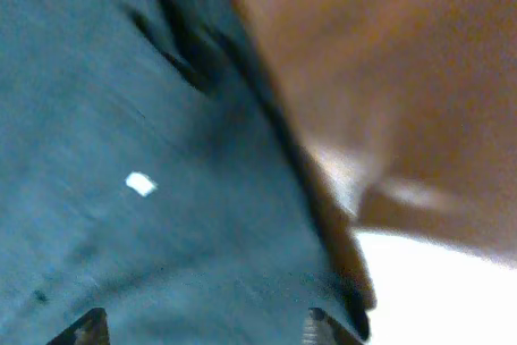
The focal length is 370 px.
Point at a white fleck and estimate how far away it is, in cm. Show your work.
Location: (138, 182)
Opposite edges: (129, 175), (153, 191)
Span in the image = √((153 - 129)² + (191 - 175)²) = 29 px
Actual span ≈ 1.2 cm
Depth = focal length × actual span / span in the image = 370 × 1.2 / 29 = 15.3 cm
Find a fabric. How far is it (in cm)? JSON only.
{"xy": [107, 90], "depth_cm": 14.4}
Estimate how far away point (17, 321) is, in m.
0.248
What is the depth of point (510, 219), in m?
0.092
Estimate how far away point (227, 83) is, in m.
0.119
